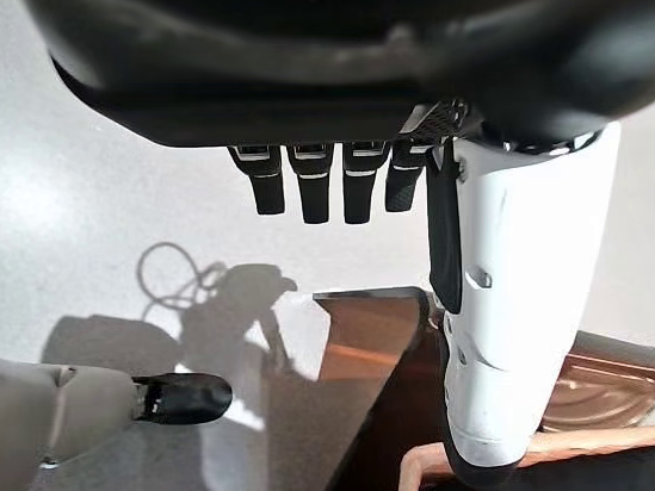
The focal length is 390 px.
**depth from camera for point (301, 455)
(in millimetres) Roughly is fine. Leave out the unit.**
546

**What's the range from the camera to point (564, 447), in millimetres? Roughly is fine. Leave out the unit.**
237

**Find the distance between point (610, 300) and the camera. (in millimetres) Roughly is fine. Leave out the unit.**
809

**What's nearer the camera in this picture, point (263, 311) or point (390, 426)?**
point (390, 426)

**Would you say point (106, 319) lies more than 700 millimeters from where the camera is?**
No.

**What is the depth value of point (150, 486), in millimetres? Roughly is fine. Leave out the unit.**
489

